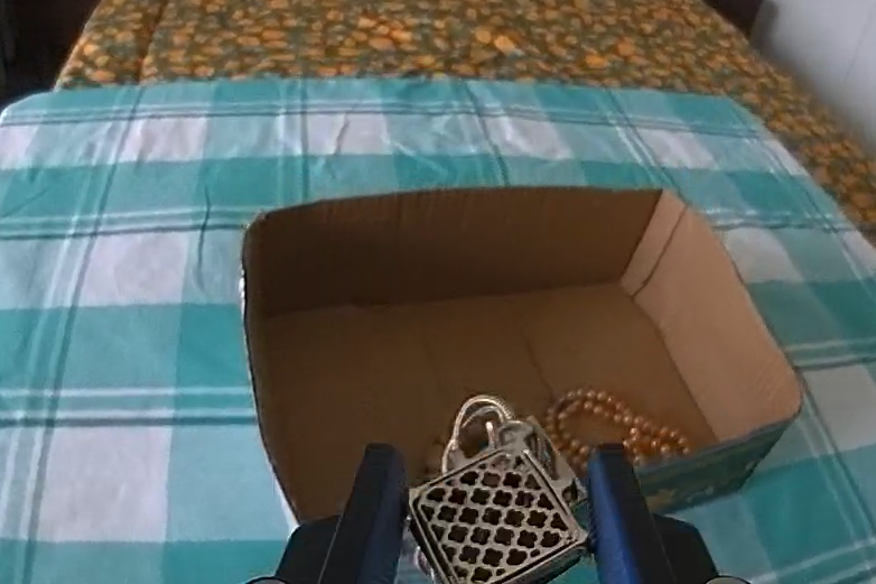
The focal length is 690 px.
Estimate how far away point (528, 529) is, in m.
0.11
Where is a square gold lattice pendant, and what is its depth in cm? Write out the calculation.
Location: (494, 528)
Edges: (430, 566), (554, 488)
Span in pixels = √((554 - 430)² + (566 - 488)²) = 146 px
True span ≈ 2.5 cm
Distance from the camera = focal length × true span / span in pixels = 690 × 2.5 / 146 = 11.8 cm
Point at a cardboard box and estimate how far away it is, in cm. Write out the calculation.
Location: (382, 311)
Edges: (250, 358), (775, 343)
Span in pixels = √((775 - 250)² + (358 - 343)²) = 525 px
True span ≈ 32.8 cm
Distance from the camera = focal length × true span / span in pixels = 690 × 32.8 / 525 = 43.1 cm
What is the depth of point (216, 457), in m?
0.37
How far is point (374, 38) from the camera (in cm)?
143.6
